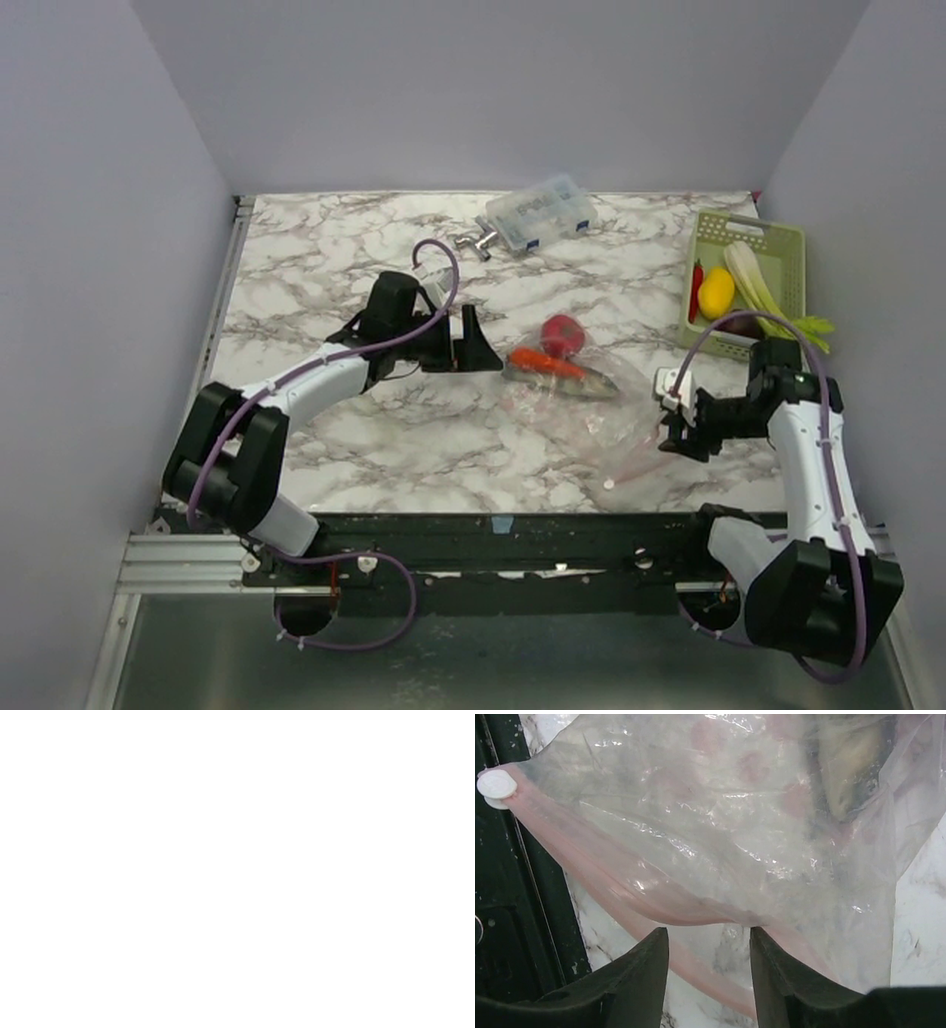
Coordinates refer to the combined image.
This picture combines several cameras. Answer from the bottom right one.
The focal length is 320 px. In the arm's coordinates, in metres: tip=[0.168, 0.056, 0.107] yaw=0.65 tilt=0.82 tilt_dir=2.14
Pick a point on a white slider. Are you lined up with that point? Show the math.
White slider: pixel (496, 785)
Going straight down, the gripper lands at: (702, 913)
Offset right in the picture ≈ -0.091 m
Offset up in the picture ≈ 0.067 m
Picture right, in the arm's axes = (cos(yaw), sin(yaw)) = (cos(0.65), sin(0.65)) = (0.796, 0.605)
Picture up, in the arm's axes = (-sin(yaw), cos(yaw)) = (-0.605, 0.796)
Move = offset right × picture right + offset up × picture up = -0.091 × (0.796, 0.605) + 0.067 × (-0.605, 0.796) = (-0.113, -0.002) m
New position = tip + move = (0.168, 0.056) + (-0.113, -0.002) = (0.055, 0.054) m
Distance to move = √((-0.113)² + (-0.002)²) = 0.113 m
Lined up (within 0.02 m)? 0.113 ≥ 0.02, so no
